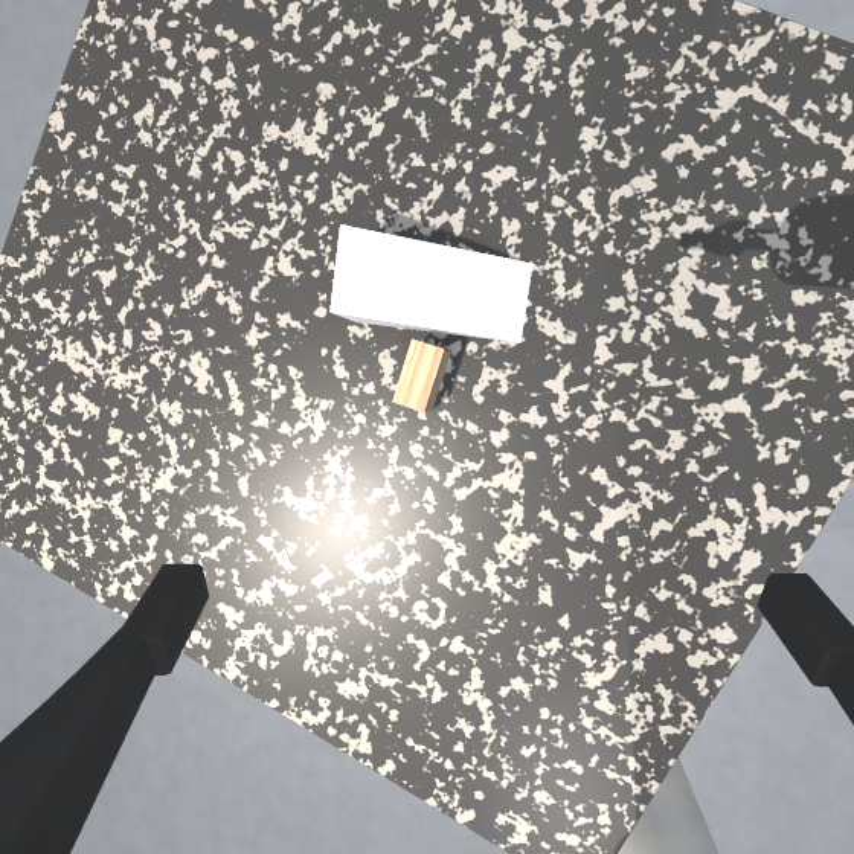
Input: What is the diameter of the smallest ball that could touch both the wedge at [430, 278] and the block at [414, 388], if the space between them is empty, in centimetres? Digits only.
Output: 1.0
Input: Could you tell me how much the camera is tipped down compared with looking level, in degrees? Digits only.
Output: 79
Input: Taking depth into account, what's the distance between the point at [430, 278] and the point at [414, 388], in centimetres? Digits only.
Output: 8.1
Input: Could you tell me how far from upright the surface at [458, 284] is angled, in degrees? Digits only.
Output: 65
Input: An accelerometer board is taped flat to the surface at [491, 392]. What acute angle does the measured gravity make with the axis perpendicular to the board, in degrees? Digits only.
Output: 0
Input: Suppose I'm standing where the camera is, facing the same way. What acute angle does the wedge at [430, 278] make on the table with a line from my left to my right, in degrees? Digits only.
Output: 8
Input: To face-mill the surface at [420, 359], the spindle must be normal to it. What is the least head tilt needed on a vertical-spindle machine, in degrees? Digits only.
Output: 0
